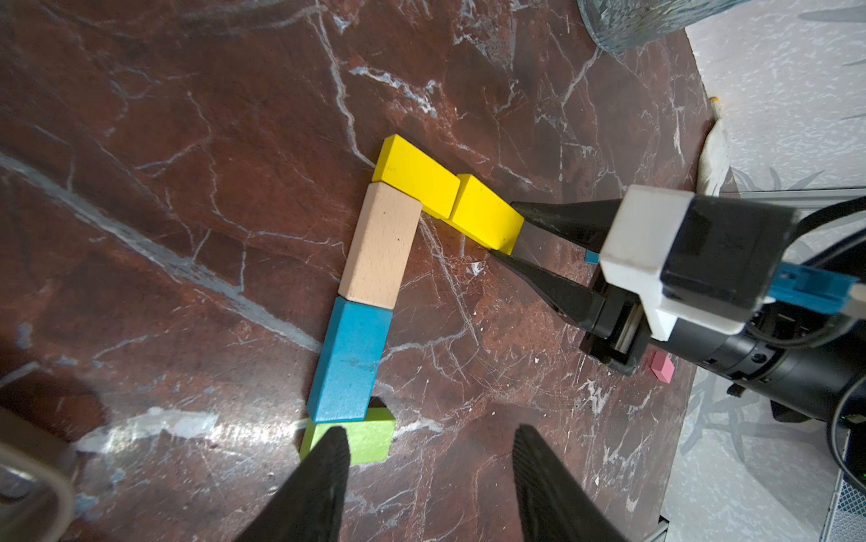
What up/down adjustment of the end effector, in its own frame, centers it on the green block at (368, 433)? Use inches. The TCP, moving up or down in the gripper's own frame to center on the green block at (368, 433), needs to go 2.7 in down.
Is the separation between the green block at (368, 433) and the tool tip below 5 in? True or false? true
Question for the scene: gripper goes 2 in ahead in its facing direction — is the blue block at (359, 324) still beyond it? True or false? true
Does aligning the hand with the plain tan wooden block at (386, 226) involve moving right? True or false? false
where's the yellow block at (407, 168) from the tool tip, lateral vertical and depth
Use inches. About 0.5 in left, 2.3 in up and 4.3 in forward.
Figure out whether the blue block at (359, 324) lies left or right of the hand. For the blue block at (359, 324), it's left.
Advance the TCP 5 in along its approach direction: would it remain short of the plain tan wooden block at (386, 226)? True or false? false
